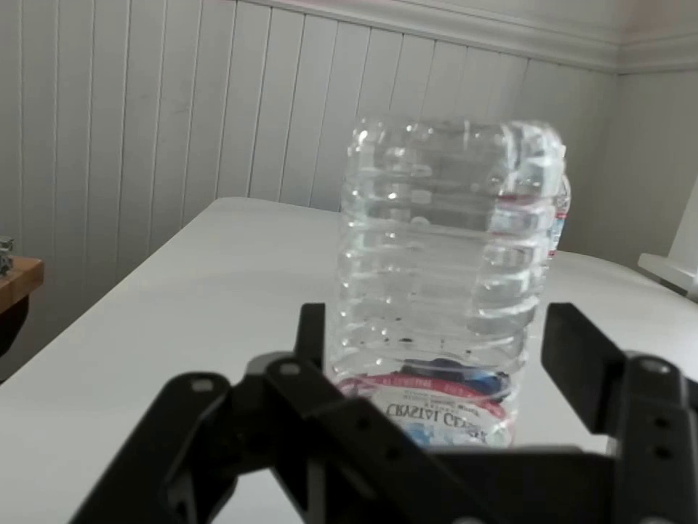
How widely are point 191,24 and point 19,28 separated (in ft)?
1.291

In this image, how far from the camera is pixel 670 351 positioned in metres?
0.608

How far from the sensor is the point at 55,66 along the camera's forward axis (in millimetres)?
1258

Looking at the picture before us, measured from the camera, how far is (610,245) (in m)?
1.289

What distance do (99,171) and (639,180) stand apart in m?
1.298

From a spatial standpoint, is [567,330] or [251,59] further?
[251,59]

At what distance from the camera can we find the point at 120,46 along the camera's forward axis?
1257mm

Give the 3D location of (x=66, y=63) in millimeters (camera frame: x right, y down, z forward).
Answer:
(-671, -471, 1257)

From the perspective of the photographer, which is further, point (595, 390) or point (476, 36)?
point (476, 36)

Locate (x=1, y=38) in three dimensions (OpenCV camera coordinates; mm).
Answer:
(-809, -520, 1229)

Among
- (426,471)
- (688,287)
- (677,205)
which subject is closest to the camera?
(426,471)

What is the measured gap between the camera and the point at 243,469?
117 millimetres

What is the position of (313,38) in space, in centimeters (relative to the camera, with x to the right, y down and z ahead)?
(-8.8, -54.1, 129.7)

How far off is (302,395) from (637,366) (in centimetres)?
7.6

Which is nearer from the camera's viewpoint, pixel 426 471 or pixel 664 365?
pixel 426 471

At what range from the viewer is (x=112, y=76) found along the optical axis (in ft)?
4.182

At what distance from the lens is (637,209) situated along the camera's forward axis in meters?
1.216

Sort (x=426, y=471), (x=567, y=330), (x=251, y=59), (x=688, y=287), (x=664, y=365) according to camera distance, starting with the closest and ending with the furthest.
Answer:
1. (x=426, y=471)
2. (x=664, y=365)
3. (x=567, y=330)
4. (x=688, y=287)
5. (x=251, y=59)

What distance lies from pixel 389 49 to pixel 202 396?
1342 millimetres

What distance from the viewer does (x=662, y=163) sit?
1.161 metres

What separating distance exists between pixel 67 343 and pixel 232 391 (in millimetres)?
313

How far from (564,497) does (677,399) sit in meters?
0.039

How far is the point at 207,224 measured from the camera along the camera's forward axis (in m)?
0.772
